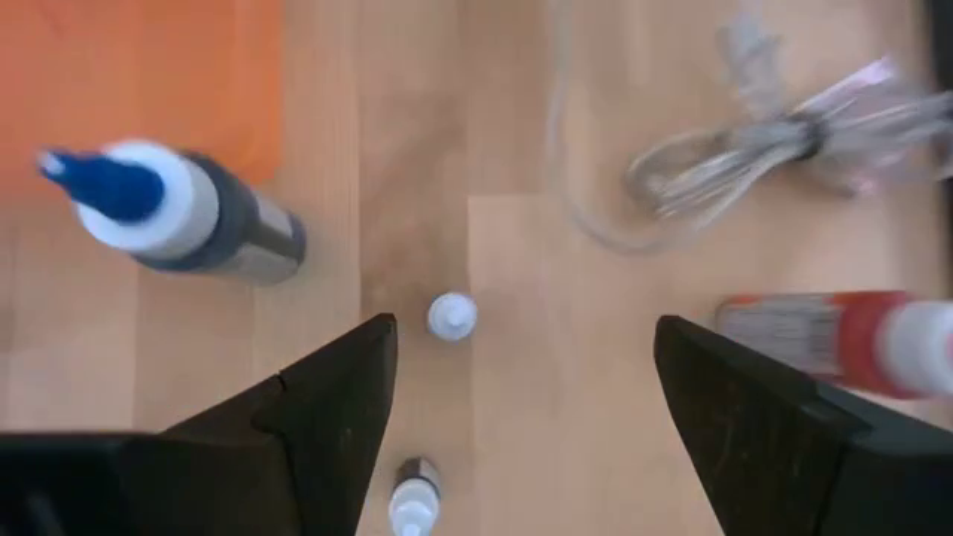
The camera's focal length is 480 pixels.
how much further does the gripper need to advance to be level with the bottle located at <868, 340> Approximately 1.3 inches.
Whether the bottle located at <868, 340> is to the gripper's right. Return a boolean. true
